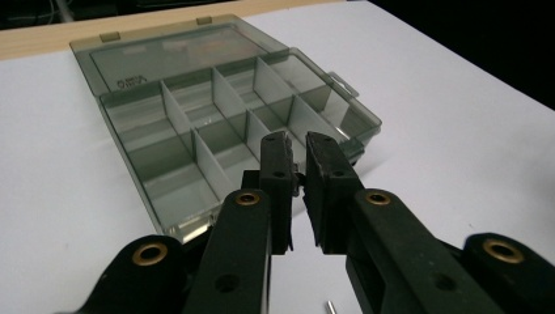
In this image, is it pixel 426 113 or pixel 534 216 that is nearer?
pixel 534 216

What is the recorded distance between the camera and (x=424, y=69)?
1.330 ft

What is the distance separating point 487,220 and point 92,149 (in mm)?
346

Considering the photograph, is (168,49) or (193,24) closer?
(168,49)

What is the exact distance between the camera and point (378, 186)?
0.256 metres

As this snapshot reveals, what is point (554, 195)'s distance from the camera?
0.936 feet

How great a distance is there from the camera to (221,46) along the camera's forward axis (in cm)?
33.7

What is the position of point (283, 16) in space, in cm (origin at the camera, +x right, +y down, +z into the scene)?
(0.9, -21.7, 43.4)

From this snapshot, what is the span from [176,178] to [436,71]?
0.388m

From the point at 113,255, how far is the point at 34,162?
105 millimetres

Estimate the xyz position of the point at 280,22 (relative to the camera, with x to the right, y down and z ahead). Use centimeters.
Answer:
(0.5, -19.9, 42.0)

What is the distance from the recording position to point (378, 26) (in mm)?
471

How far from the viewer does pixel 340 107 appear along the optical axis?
0.279 metres

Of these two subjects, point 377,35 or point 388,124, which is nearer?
point 388,124

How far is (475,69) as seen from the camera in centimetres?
43.3

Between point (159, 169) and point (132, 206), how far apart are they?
0.032m

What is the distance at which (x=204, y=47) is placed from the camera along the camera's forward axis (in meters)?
0.335
